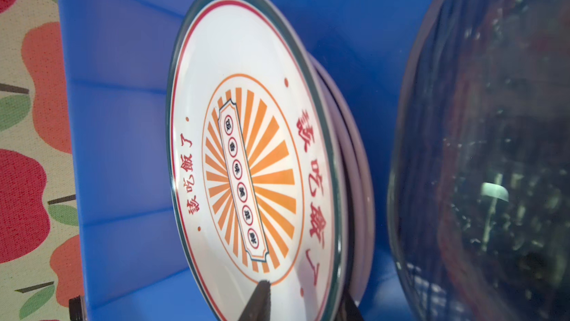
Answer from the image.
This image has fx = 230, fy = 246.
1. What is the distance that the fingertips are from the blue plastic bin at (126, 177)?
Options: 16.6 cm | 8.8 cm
16.6 cm
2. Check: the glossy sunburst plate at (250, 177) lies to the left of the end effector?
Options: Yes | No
Yes
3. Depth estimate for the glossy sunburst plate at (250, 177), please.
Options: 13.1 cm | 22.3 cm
13.1 cm
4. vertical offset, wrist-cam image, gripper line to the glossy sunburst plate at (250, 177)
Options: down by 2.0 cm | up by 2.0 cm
up by 2.0 cm
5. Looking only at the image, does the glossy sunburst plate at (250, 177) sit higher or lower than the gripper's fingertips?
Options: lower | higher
higher
